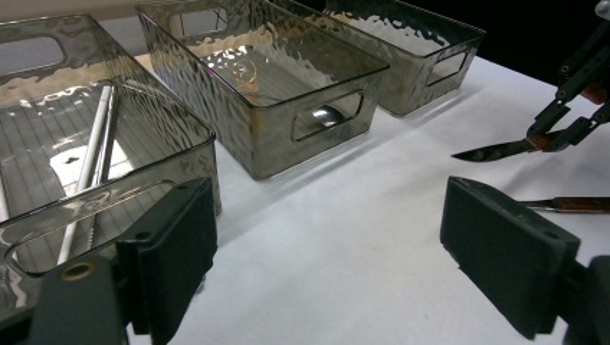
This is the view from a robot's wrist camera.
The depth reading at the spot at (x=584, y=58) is 267 millimetres.
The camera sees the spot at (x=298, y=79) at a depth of 419 millimetres.
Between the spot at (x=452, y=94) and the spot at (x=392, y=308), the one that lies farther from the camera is the spot at (x=452, y=94).
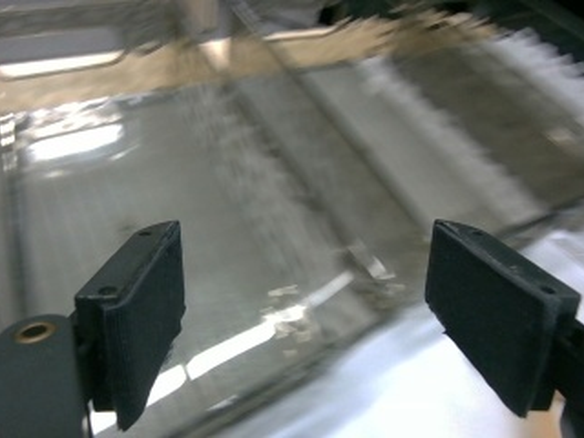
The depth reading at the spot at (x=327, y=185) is 253 millimetres.
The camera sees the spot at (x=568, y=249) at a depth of 319 millimetres.
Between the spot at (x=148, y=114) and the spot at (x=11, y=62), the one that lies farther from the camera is the spot at (x=148, y=114).
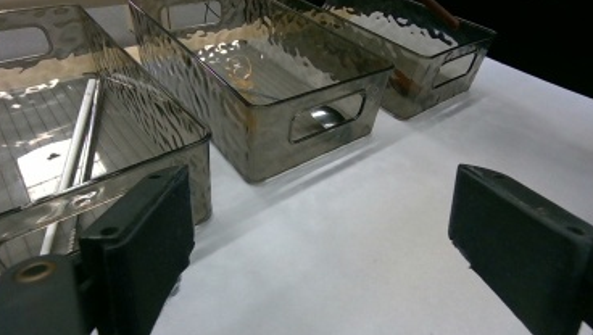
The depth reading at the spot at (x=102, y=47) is 324 millimetres.
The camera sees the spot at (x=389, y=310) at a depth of 221 millimetres.
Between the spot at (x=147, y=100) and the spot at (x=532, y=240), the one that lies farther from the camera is the spot at (x=147, y=100).
